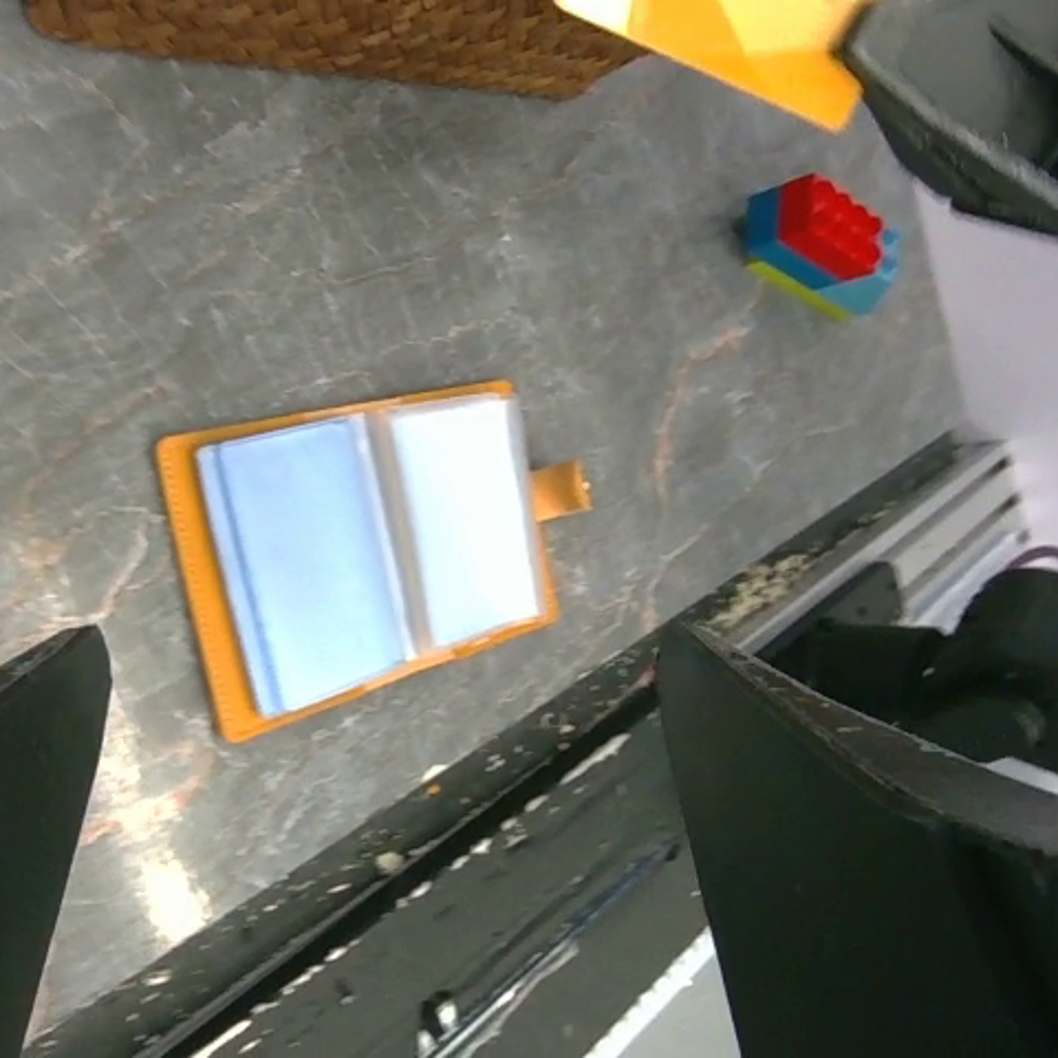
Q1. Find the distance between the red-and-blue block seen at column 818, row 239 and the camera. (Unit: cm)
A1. About 48.0 centimetres.

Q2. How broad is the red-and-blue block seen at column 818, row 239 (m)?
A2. About 0.059 metres.

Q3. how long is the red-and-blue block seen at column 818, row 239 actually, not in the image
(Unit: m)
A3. About 0.091 metres.

